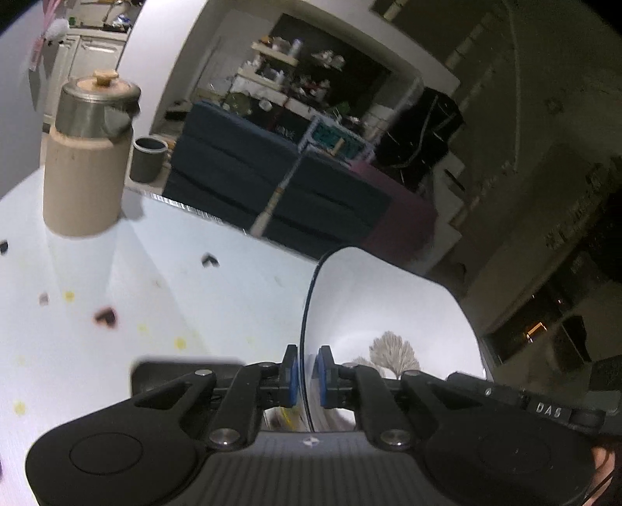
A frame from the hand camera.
From the camera, how far is the white table at column 194, row 280 in meters? (Use "absent" if it's out of view.)
0.39 m
Estimate the camera's range to the white square plate. Report lengths in meters. (Use "absent" if it's out of view.)
0.20 m
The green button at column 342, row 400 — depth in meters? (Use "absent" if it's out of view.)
absent
